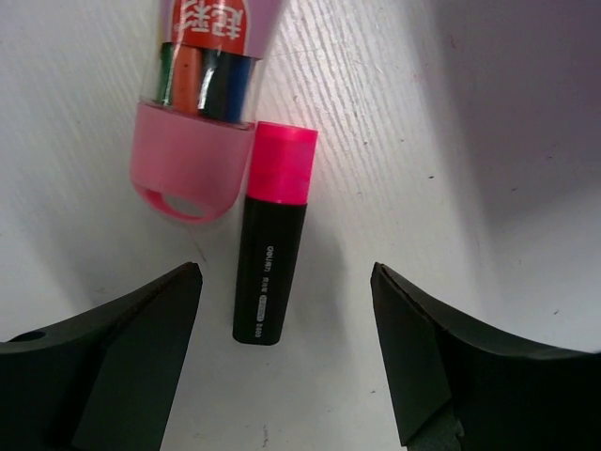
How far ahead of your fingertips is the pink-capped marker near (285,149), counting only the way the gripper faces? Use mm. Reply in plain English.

The along-axis distance from the fingertips to the pink-capped marker near (285,149) works out to 40 mm.

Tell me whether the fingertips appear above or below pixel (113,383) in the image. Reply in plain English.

The fingertips appear above pixel (113,383) in the image.

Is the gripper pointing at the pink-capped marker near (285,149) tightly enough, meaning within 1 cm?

no

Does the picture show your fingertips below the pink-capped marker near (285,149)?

Yes.

